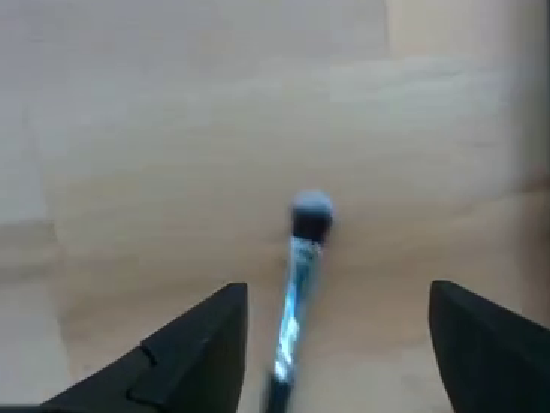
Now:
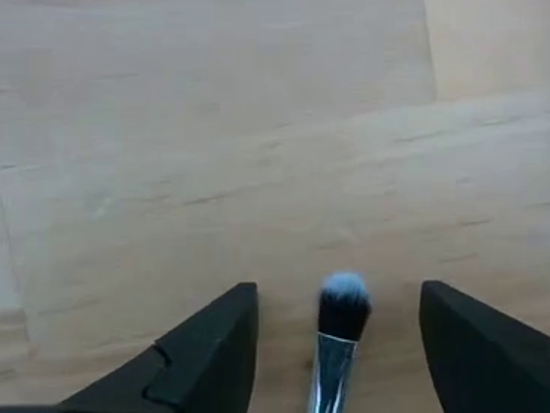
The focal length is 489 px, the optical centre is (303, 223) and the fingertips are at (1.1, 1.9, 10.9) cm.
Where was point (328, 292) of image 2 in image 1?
[300, 208]
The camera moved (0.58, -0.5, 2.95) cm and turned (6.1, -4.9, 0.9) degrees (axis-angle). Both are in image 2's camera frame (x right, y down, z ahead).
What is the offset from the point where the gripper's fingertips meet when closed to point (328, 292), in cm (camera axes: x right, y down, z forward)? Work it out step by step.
Match in image 1: (300, 208)
Lens distortion: small
With the camera's turn undone = (300, 208) rotated by (-6.1, 4.9, -0.9) degrees = (342, 260)
Parallax in y = 260 − 292 = -32 px
Pixels from centre = 260 − 223 = 37 px
Depth = (focal length × move down − pixels from centre × move ahead) / parallax = (489 × (-0.5) − 37 × 2.95) / (-32) = (-244.5 − 109.15) / (-32) = -353.65 / (-32) = 11.1 cm
Right of the camera = (x − centre x) × depth / focal length = (328 − 303) × 11.1 / 489 = 0.6 cm
Down from the camera = (y − centre y) × depth / focal length = (292 − 223) × 11.1 / 489 = 1.6 cm
From the fingertips = (right, down, depth) − fingertips = (0.6, 1.6, 11.1) − (1.1, 1.9, 10.9) = (-0.5, -0.3, 0.2) cm
Would the fingertips close on that exact spot? yes
